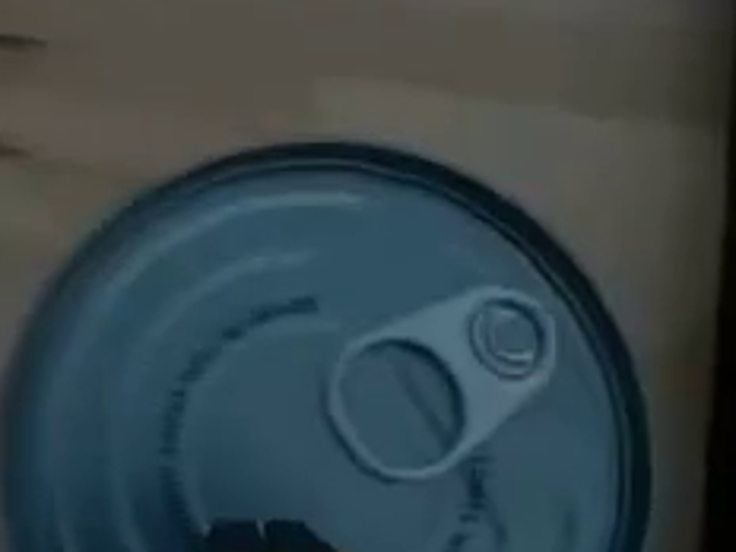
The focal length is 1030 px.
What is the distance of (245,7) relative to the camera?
0.627 ft

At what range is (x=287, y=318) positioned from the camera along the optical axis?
0.426ft

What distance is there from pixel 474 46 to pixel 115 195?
0.070m

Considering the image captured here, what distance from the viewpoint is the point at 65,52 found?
183 mm

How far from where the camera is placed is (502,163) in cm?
19.1

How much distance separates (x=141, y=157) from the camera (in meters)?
0.180

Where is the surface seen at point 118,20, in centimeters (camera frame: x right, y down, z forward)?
(-4.5, -4.6, 18.6)

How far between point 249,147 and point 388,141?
0.080 feet

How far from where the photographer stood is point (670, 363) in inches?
7.31

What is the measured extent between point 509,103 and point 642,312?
43 millimetres

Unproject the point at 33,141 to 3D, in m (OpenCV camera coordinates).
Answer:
(-0.059, -0.024, 0.178)

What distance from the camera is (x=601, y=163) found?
7.66 inches

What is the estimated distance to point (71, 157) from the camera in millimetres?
178

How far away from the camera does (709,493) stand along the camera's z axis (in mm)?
180

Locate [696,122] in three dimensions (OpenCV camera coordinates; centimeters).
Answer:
(5.6, -2.6, 19.9)
